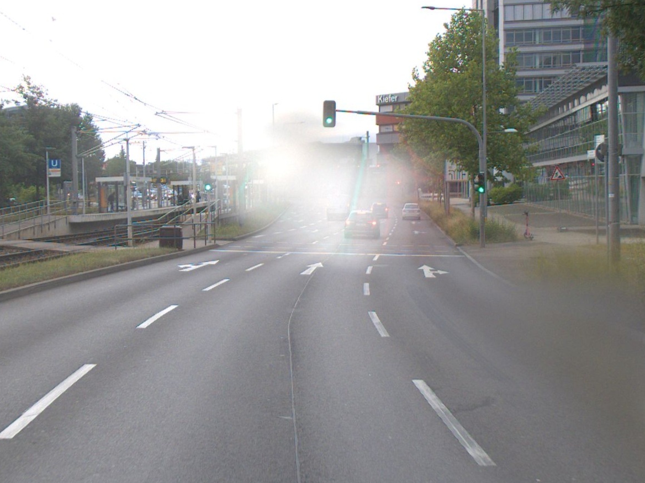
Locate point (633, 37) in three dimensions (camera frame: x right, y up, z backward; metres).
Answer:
(4.20, 2.64, -12.24)

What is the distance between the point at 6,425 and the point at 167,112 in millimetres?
51892

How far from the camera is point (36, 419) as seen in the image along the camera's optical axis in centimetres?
656

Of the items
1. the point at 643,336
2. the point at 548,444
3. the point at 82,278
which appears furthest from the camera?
the point at 82,278

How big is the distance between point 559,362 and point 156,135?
1902 inches

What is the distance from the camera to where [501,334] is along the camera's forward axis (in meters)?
12.1

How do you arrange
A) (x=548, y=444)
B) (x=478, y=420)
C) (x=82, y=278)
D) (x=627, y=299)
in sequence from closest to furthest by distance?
1. (x=548, y=444)
2. (x=478, y=420)
3. (x=627, y=299)
4. (x=82, y=278)

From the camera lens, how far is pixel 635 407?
7552 mm

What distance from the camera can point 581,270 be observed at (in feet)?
57.9

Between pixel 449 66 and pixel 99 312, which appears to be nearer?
pixel 99 312

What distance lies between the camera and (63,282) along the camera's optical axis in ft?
59.7

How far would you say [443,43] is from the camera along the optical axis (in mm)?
49165

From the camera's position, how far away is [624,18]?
1242cm

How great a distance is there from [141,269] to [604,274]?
1190cm

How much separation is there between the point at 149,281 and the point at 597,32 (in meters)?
10.9

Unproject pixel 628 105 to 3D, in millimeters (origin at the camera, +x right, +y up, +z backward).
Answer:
(5301, 2270, -15746)

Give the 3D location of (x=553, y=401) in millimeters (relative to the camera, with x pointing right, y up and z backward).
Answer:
(1950, -1294, -7713)

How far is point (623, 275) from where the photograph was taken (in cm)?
1372

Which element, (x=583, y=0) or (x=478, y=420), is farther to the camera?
(x=583, y=0)

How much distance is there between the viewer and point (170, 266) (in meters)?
24.8

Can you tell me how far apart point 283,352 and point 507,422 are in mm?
3578

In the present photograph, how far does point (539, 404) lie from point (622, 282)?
22.8ft

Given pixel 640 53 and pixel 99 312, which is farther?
pixel 99 312
